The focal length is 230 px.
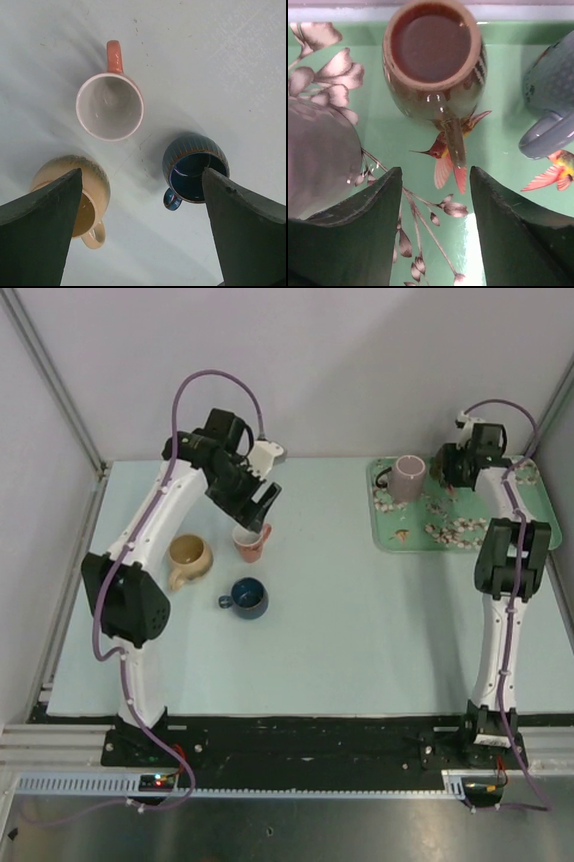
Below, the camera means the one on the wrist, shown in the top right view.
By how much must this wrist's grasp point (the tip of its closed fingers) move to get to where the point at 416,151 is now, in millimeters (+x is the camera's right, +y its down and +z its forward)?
(-14, -11, 36)

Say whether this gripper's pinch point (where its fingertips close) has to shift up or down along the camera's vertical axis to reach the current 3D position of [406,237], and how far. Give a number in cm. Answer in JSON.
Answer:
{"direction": "down", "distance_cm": 5.8}

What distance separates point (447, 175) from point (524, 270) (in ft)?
0.40

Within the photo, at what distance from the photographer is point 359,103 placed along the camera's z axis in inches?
7.42

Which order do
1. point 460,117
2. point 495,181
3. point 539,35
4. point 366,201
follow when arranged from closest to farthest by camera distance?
point 366,201 → point 495,181 → point 460,117 → point 539,35

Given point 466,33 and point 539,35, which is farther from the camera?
point 539,35

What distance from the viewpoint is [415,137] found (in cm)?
18.6

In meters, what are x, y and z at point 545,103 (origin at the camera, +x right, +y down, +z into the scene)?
(0.074, -0.026, 0.148)

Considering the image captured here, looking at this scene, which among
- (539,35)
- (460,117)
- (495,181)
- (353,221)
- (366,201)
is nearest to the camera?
(353,221)

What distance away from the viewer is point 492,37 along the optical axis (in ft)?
0.58

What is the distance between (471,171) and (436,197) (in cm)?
5.2

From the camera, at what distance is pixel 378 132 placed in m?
0.19

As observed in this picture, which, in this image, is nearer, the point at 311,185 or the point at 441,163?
the point at 311,185

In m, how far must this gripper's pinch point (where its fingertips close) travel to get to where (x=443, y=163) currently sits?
0.04

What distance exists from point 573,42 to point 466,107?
6.8 cm

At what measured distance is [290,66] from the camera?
0.19 meters

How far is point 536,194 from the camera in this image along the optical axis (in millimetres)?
180

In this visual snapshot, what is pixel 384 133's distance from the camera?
18.7 cm

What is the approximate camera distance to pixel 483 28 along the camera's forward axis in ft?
0.56

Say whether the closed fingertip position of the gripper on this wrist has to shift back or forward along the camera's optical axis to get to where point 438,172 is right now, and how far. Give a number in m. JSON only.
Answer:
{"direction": "forward", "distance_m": 0.035}

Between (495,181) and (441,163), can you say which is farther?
(441,163)

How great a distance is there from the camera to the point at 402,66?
0.10 meters

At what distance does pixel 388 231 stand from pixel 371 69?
131 millimetres

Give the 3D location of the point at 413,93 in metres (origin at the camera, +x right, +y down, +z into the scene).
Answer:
(-0.008, -0.022, 0.104)

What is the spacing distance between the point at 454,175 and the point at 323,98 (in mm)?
123

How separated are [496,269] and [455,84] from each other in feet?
0.24

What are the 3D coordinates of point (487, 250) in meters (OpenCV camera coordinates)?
(0.024, 0.045, 0.098)
